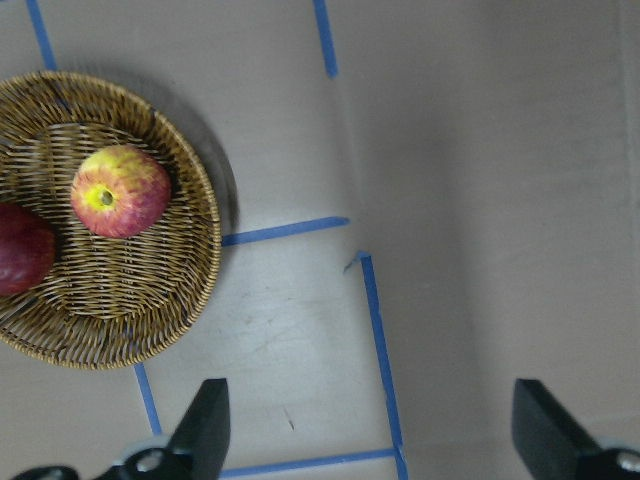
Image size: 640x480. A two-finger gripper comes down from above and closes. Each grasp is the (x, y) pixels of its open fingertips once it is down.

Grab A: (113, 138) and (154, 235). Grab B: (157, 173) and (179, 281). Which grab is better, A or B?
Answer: A

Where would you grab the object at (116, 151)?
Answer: [[110, 134], [143, 243]]

